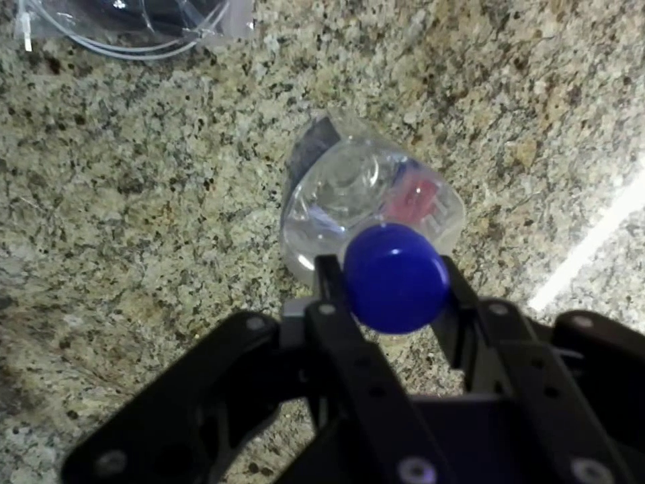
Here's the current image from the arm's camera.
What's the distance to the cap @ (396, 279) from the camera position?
14.7 centimetres
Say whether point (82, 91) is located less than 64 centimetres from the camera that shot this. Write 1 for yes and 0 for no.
1
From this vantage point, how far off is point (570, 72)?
40.3 centimetres
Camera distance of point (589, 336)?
11.8 centimetres
